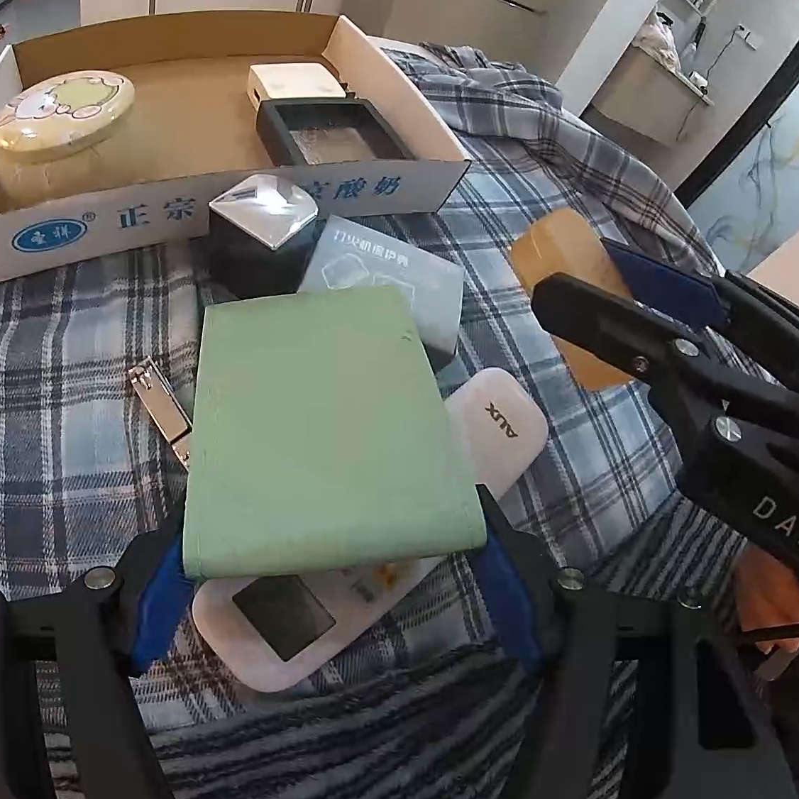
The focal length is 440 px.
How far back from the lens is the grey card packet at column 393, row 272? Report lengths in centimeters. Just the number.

16.6

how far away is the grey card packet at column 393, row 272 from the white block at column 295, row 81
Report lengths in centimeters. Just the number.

14.8

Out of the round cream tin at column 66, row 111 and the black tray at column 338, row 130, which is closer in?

round cream tin

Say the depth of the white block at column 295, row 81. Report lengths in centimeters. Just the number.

21.2

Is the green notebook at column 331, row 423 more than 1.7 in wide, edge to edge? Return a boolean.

true

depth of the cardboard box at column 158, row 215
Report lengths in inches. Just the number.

5.9

